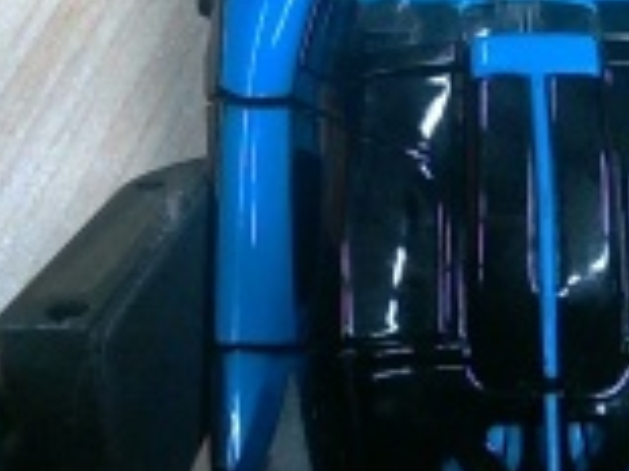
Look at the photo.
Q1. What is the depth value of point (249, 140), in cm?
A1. 8.1 cm

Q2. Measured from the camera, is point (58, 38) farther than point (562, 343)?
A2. Yes

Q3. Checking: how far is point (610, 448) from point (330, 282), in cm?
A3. 2.7 cm

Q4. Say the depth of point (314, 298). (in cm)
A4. 7.9 cm

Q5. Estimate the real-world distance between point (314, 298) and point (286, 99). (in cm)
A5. 1.8 cm

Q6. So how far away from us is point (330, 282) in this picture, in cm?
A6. 7.7 cm

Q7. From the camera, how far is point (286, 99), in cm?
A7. 8.1 cm

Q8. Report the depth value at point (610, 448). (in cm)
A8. 7.0 cm

